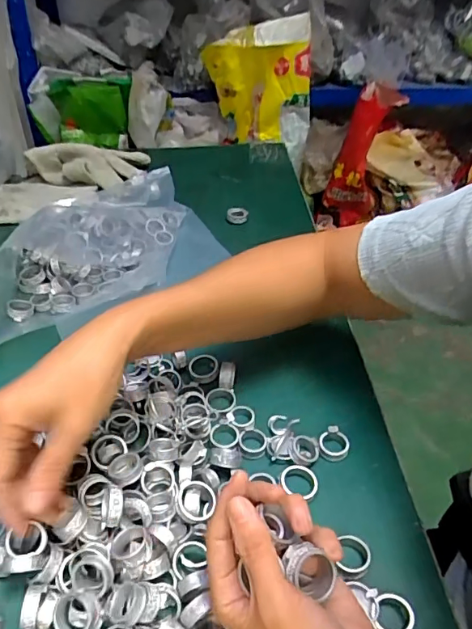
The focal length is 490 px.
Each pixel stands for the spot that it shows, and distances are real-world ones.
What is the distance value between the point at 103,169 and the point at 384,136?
4.617ft

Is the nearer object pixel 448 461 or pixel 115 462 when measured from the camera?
pixel 115 462

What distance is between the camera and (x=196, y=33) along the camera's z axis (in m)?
1.751

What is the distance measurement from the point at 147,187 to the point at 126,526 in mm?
521

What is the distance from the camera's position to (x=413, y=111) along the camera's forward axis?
1.911m

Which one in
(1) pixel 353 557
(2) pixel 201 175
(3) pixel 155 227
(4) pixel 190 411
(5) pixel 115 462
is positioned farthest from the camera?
(2) pixel 201 175

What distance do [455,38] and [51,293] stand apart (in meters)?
1.825

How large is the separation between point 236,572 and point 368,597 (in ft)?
0.315

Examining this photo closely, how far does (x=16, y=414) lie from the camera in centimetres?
26.3

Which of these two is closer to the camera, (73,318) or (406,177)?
(73,318)

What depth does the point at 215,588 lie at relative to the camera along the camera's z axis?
0.251 m

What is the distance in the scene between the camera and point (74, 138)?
1.664m

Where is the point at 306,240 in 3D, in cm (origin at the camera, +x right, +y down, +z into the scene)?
(5.7, -6.0, 40.6)

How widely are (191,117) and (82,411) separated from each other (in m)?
1.584

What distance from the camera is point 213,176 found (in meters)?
0.791

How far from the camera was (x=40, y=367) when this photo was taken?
0.277 m

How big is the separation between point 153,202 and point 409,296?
46.7 centimetres

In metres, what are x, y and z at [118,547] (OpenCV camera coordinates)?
(-0.076, 0.152, 0.304)

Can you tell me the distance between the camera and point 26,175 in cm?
79.6

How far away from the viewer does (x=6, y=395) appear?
0.266 metres

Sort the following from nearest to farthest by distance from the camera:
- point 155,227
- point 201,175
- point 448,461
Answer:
point 155,227 → point 201,175 → point 448,461

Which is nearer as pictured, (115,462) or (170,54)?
(115,462)

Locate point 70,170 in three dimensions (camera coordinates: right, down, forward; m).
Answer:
(-0.252, -0.218, 0.748)
